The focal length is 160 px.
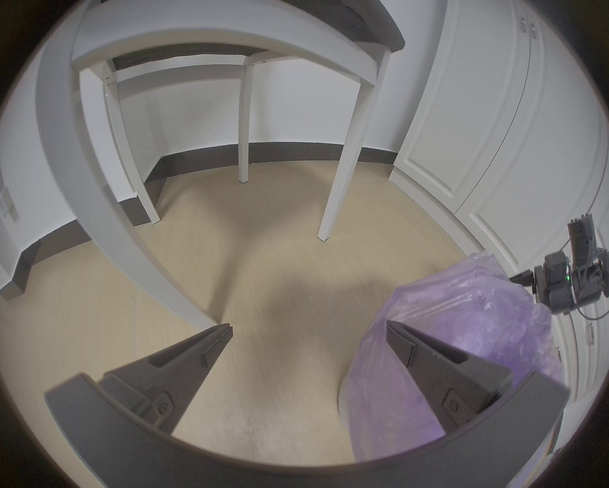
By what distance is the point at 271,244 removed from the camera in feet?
1.31

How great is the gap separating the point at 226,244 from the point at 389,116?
41.55 inches

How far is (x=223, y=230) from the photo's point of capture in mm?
404

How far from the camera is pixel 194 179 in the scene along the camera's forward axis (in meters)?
0.54

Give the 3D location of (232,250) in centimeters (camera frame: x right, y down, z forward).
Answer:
(-16.9, 1.3, 37.0)

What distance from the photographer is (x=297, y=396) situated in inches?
8.22

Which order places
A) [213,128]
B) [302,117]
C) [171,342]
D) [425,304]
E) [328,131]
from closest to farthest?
[171,342] < [425,304] < [213,128] < [302,117] < [328,131]

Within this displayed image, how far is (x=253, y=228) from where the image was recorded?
42.6cm

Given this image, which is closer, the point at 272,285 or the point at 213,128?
the point at 272,285

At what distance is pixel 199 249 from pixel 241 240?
10.5cm

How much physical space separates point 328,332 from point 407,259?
0.33m

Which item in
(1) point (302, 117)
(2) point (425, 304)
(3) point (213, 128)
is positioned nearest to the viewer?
(2) point (425, 304)

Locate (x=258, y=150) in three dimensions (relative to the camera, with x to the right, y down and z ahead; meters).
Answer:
(-0.198, -0.406, 0.636)

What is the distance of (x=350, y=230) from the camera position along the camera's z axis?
483 mm

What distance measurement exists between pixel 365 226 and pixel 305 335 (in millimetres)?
375

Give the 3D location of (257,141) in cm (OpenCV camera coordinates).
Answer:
(-19.5, -43.5, 61.1)

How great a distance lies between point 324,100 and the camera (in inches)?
22.45

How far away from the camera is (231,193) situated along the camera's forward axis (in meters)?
0.51

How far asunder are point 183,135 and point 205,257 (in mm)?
499

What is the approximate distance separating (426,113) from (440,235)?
54.4cm

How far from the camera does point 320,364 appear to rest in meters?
0.25

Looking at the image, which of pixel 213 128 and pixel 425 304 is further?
pixel 213 128

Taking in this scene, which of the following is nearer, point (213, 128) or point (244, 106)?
point (244, 106)
